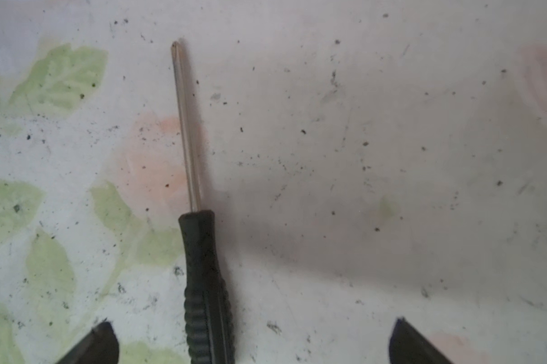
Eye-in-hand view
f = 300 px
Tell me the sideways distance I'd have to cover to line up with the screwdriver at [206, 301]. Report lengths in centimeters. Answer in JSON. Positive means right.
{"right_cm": -1.8}
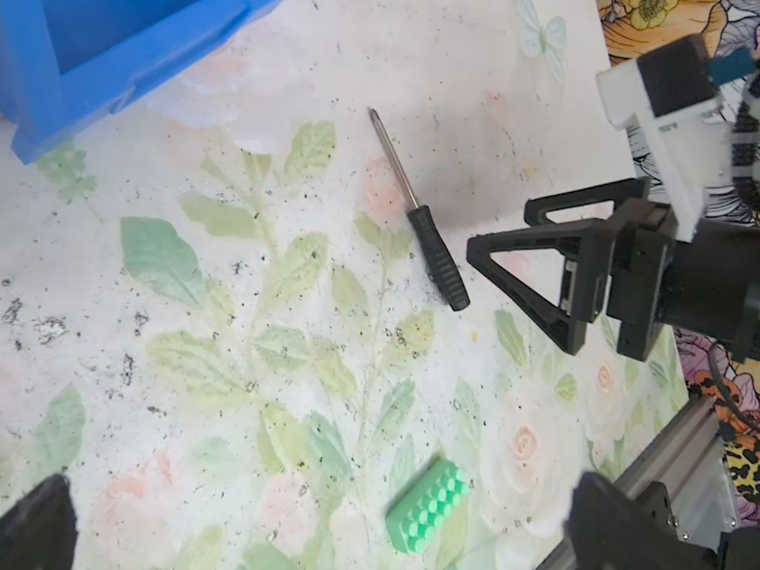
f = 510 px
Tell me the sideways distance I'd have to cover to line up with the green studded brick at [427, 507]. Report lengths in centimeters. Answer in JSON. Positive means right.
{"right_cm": 6.3}
